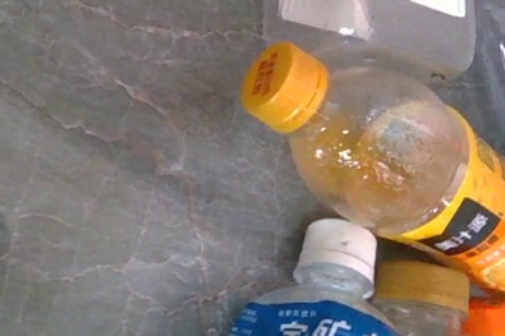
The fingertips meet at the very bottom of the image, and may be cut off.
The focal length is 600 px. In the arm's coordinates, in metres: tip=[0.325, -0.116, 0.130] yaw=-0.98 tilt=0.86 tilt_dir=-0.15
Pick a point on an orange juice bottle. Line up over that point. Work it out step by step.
Orange juice bottle: at (385, 152)
Spot straight below the gripper: (2, 260)
Offset right in the image ≈ 0.121 m
Offset up in the image ≈ 0.033 m
Image right, in the arm's axes = (cos(yaw), sin(yaw)) = (cos(-0.98), sin(-0.98)) = (0.557, -0.830)
Image up, in the arm's axes = (-sin(yaw), cos(yaw)) = (0.830, 0.557)
Move = offset right * image right + offset up * image up = 0.121 * (0.557, -0.830) + 0.033 * (0.830, 0.557) = (0.095, -0.082) m
Target = tip + move = (0.325, -0.116) + (0.095, -0.082) = (0.420, -0.198) m
Length of the move = sqrt(0.095^2 + (-0.082)^2) = 0.125 m
Lined up already (within 0.02 m)? 0.125 >= 0.02, so no
